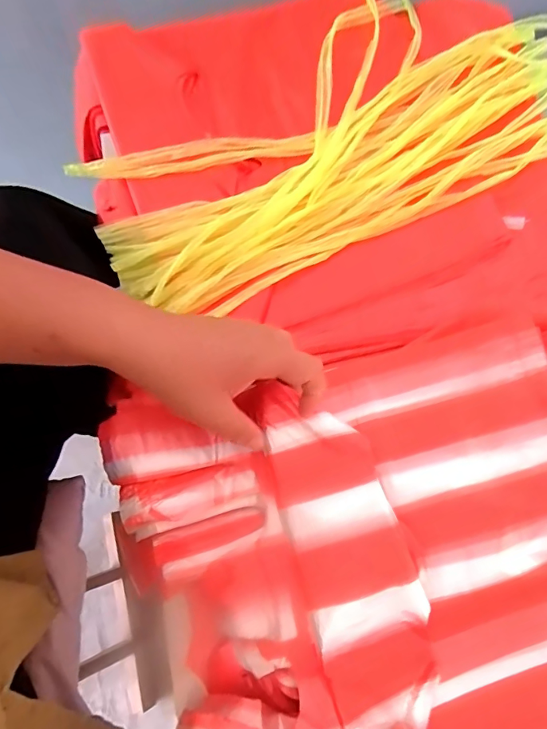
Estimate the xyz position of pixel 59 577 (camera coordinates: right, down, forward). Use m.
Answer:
(-0.225, 0.228, 0.473)

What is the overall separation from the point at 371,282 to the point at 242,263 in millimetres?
127

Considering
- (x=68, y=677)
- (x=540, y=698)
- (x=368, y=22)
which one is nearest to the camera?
(x=540, y=698)

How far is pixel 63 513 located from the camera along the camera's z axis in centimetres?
49.0

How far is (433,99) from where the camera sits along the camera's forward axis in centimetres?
48.8

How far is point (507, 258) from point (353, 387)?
0.23 metres

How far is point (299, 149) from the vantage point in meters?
0.49

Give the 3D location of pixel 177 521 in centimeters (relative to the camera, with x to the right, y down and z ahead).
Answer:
(-7.3, 12.3, 34.3)

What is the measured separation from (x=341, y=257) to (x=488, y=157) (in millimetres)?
186

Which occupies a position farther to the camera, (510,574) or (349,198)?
(349,198)

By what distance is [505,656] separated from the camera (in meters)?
0.31

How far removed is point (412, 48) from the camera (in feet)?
1.67

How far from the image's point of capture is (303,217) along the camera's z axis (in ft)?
1.48

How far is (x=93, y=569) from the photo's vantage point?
76.7cm

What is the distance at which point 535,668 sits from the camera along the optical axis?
0.30 m

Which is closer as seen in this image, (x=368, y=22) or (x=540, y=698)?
(x=540, y=698)

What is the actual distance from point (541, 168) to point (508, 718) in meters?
0.51

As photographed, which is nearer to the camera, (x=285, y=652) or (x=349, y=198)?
(x=285, y=652)

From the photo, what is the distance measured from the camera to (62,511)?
1.607 ft

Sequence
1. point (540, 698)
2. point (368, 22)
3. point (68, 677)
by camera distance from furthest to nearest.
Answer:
point (368, 22) > point (68, 677) > point (540, 698)

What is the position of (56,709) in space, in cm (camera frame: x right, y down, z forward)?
(-17.2, 27.4, 34.2)

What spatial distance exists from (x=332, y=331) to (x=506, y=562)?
9.86 inches

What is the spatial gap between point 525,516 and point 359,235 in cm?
30.2
